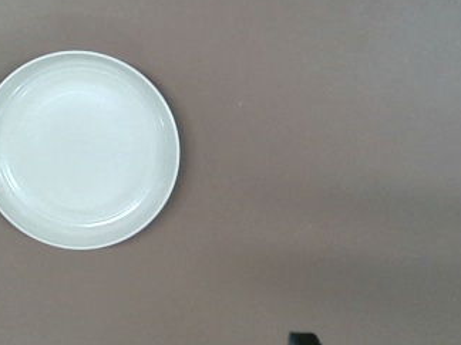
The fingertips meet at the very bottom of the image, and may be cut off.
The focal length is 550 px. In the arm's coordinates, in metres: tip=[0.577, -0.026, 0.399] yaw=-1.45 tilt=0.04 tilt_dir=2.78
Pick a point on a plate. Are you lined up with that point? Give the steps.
Plate: pixel (76, 134)
Spot straight below the gripper: (158, 147)
Offset right in the image ~ -0.083 m
Offset up in the image ~ 0.012 m
Image right, in the arm's axes = (cos(yaw), sin(yaw)) = (cos(-1.45), sin(-1.45)) = (0.121, -0.993)
Image up, in the arm's axes = (-sin(yaw), cos(yaw)) = (0.993, 0.121)
Move = offset right * image right + offset up * image up = -0.083 * (0.121, -0.993) + 0.012 * (0.993, 0.121) = (0.002, 0.084) m
Goal = tip + move = (0.577, -0.026) + (0.002, 0.084) = (0.579, 0.058) m
Length of the move = sqrt(0.002**2 + 0.084**2) = 0.084 m
Lined up (within 0.02 m)? 0.084 >= 0.02, so no
